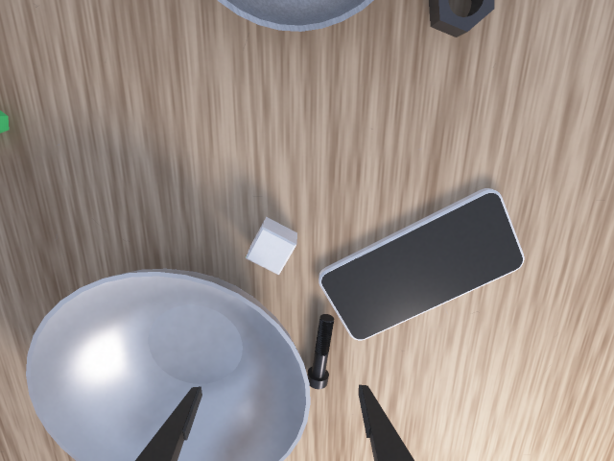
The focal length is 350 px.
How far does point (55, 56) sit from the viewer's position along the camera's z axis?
0.746ft

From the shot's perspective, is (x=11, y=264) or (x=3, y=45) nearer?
(x=3, y=45)

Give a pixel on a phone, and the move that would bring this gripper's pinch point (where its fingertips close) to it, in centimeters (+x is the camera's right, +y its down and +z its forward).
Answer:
[423,265], offset (10.1, -4.2, 11.7)

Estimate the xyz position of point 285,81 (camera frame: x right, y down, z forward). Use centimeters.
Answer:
(-1.4, -10.0, 23.3)

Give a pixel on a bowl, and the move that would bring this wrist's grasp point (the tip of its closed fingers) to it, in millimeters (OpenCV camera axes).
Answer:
(153, 357), offset (-120, 41, 149)

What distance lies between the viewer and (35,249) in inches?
10.65

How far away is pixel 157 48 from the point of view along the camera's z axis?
0.742 feet

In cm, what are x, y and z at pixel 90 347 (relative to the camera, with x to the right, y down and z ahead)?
(-16.8, 9.1, 27.0)

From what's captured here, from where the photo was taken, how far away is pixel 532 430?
33.1cm

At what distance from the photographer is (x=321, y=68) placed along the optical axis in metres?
0.23

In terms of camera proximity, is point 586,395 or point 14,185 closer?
point 14,185

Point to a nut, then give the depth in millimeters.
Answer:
[455, 23], 207 millimeters

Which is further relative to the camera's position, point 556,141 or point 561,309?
point 561,309

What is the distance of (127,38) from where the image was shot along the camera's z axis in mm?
224

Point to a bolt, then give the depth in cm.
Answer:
[321,351], 28.4 cm

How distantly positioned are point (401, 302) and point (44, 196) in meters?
0.28

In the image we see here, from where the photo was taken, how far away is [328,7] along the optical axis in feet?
0.67

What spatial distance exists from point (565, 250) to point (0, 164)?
1.406 feet

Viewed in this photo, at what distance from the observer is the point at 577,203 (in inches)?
10.24

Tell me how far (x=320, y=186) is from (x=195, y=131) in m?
0.10

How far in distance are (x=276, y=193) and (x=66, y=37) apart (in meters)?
0.17

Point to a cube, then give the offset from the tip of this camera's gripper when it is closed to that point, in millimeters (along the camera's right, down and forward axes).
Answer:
(272, 246), offset (-12, -58, 92)
